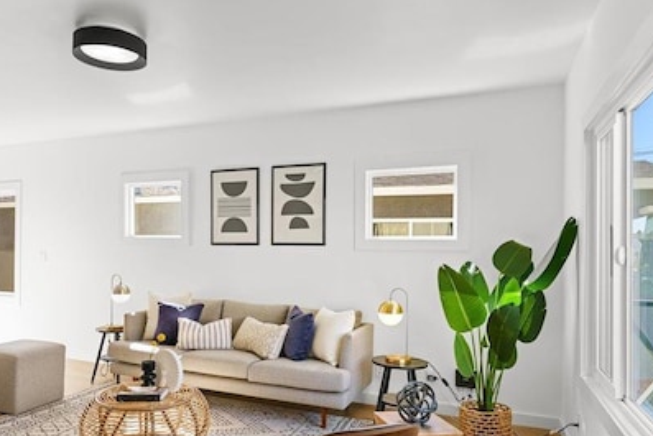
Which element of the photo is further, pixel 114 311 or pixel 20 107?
pixel 114 311

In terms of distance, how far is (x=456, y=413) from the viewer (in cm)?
417

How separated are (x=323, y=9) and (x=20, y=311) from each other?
5.36 m

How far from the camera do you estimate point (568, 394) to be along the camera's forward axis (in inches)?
144

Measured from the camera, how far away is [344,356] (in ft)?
12.7

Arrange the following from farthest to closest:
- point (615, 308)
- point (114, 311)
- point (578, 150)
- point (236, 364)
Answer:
point (114, 311) > point (236, 364) > point (578, 150) > point (615, 308)

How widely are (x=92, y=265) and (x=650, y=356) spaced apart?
5.21 meters

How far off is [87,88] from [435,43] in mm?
2596

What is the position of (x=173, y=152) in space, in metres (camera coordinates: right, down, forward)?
(-1.59, -0.68, 5.32)

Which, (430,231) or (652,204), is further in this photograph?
(430,231)

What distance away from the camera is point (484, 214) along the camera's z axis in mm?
4215

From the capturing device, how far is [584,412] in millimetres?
2995

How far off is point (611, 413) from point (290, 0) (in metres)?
2.37

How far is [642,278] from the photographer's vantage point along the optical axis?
2.31m

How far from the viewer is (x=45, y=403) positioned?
3.96 m

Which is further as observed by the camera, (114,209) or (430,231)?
(114,209)

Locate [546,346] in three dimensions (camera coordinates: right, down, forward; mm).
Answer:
(1632, 966, 4038)

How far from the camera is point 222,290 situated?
5044 millimetres

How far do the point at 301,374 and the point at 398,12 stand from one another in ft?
7.98

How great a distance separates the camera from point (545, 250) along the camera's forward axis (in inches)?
161

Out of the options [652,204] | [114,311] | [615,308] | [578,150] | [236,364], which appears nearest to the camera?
[652,204]

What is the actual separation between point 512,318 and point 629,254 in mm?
947

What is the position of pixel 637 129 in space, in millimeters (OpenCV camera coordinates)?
(1313, -373, 2376)
